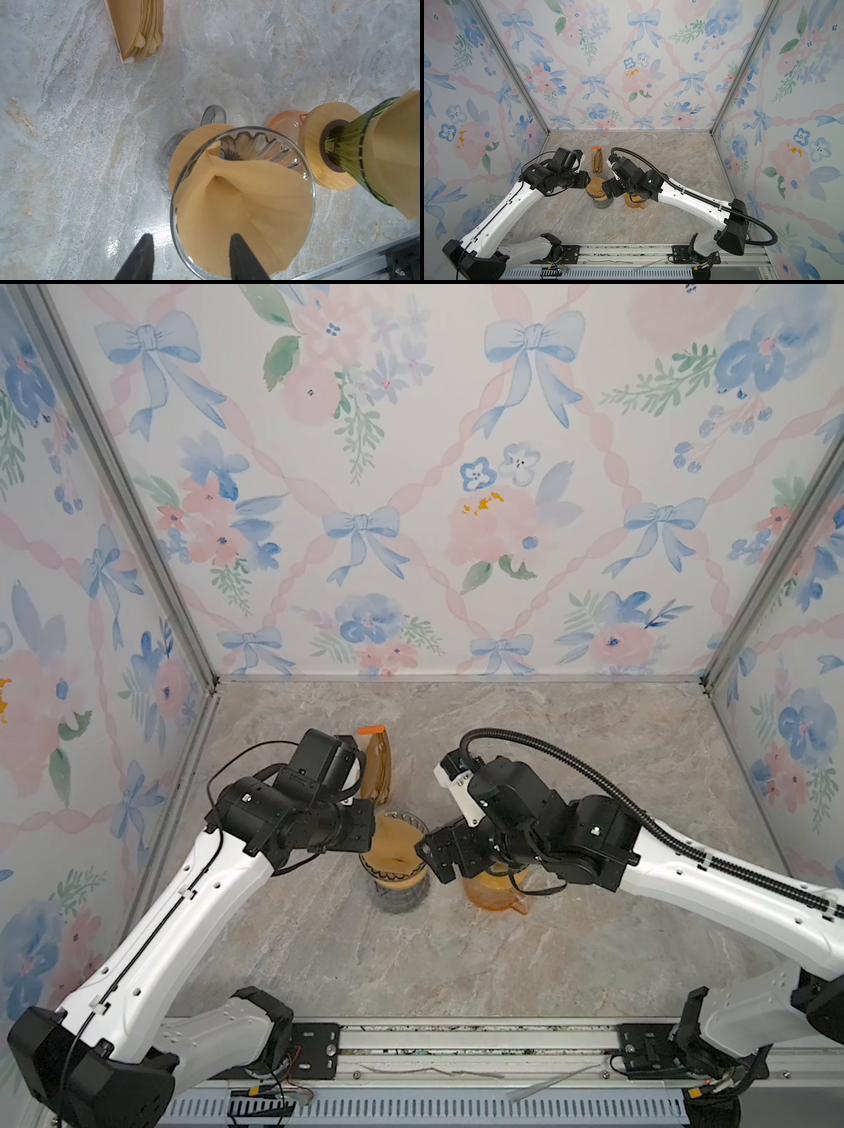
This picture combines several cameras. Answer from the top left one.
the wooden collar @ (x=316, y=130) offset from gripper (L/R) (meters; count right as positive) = +0.15
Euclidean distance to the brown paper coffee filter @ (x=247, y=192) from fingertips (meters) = 0.10
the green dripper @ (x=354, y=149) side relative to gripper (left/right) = right
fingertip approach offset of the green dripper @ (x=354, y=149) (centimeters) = 10
